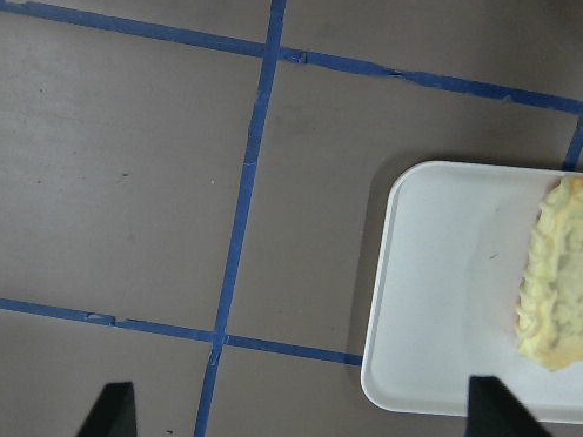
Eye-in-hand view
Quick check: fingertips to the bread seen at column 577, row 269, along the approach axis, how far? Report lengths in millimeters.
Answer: 230 mm
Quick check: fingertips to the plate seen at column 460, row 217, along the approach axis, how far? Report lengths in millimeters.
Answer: 267 mm
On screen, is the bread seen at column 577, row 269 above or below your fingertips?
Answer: above
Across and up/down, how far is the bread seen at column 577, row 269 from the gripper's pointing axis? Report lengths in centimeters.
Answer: 21.7 cm to the right, 2.2 cm down
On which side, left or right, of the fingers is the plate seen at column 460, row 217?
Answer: right
